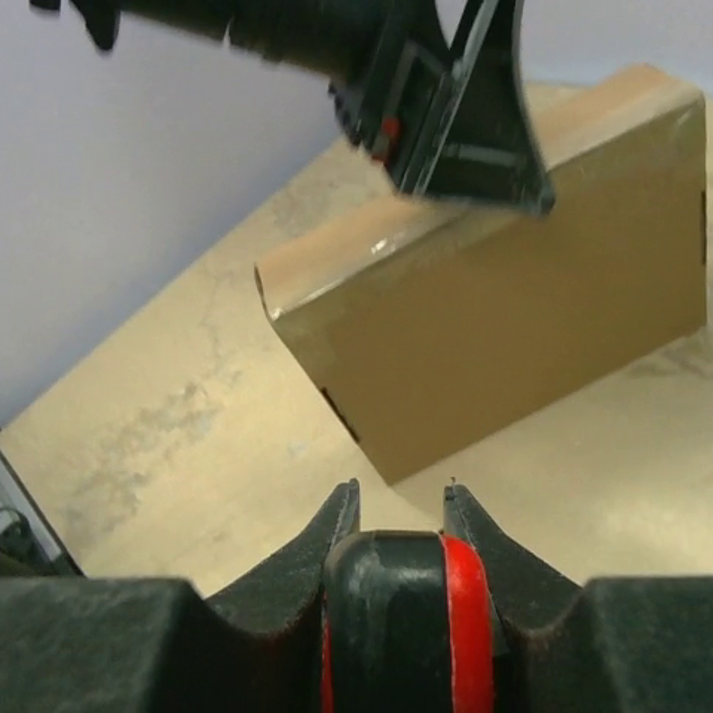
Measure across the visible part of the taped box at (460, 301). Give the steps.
Real size ≈ 25.5 cm
Edges: (310, 378), (705, 177)
Apparent size = √((705 - 310)² + (378 - 177)²) = 443 px
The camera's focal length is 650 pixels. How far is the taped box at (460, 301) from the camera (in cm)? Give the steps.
Depth = focal length · real size / apparent size = 650 · 25.5 / 443 = 37.4 cm
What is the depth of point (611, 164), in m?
0.34
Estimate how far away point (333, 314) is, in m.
0.34
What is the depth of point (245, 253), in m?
0.74
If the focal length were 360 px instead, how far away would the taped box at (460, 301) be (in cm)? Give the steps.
Depth = focal length · real size / apparent size = 360 · 25.5 / 443 = 20.7 cm
